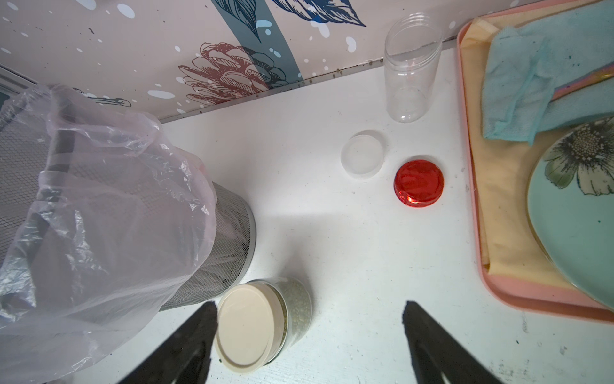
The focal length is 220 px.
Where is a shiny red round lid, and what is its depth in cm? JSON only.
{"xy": [420, 183], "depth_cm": 30.2}
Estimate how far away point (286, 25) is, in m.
0.378
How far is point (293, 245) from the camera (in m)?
0.359
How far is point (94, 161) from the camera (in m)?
0.163
